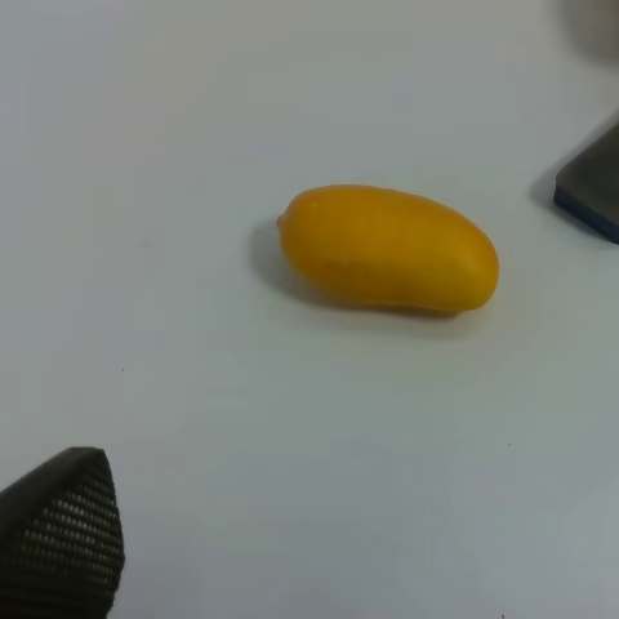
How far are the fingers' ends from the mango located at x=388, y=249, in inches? 7 inches
